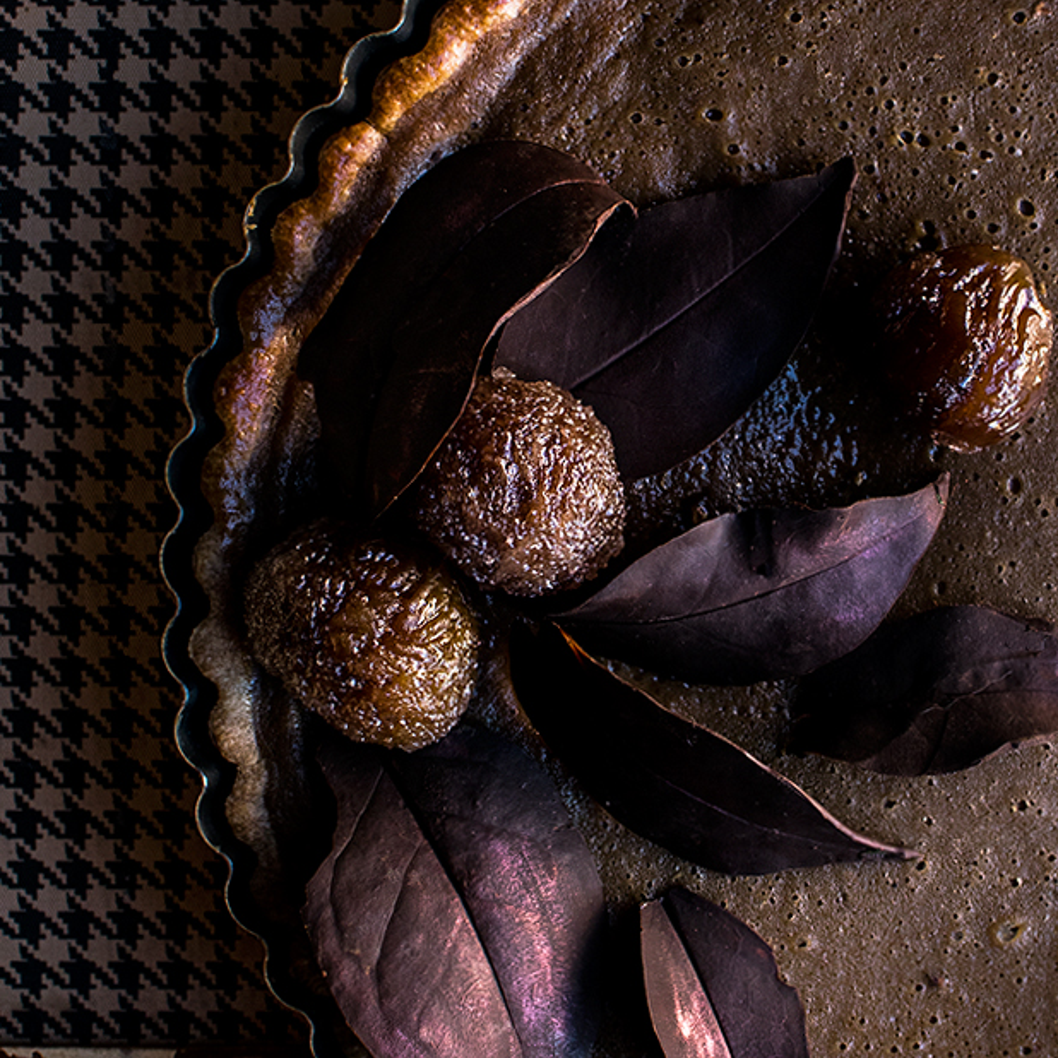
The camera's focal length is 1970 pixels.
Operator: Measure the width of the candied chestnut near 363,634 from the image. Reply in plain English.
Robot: My estimate is 3.5 cm.
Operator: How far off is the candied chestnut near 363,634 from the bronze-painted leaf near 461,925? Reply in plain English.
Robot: Best guess: 4.5 cm.
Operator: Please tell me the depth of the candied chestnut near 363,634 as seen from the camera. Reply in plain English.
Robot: The depth is 27.2 cm.
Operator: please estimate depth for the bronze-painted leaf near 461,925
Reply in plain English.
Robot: Somewhere near 28.2 cm.
